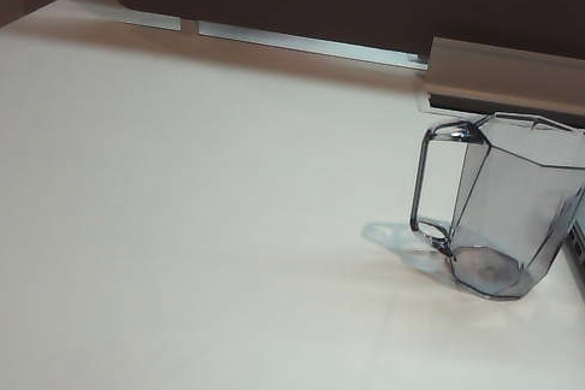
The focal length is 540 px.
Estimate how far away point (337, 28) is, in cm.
71.8
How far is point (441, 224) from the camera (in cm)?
43.6
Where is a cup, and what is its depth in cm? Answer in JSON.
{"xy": [510, 205], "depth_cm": 32.1}
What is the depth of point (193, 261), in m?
0.36
